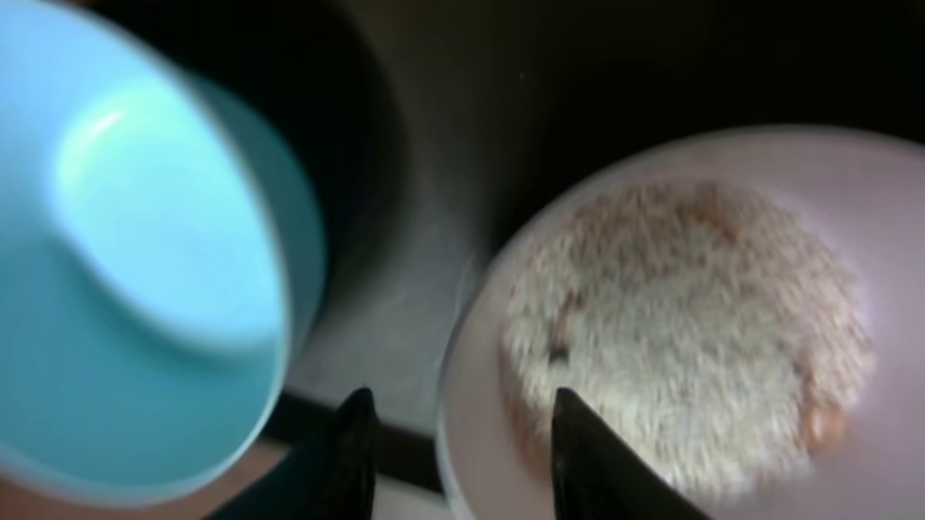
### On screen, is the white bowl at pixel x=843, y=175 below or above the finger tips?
Above

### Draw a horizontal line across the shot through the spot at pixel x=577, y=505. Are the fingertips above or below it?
Above

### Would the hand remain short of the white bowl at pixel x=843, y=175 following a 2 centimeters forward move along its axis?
Yes

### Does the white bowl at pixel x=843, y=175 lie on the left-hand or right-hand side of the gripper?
Right

